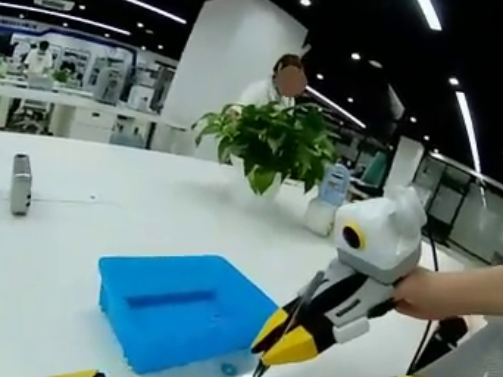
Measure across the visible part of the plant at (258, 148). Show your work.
Actual size ≈ 32.4 cm
Opposite edges: (217, 150), (333, 146)
Size in pixels = √((333 - 217)² + (150 - 146)²) = 116 px
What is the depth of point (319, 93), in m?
4.73
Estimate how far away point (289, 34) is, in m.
2.87
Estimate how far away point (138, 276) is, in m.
0.32
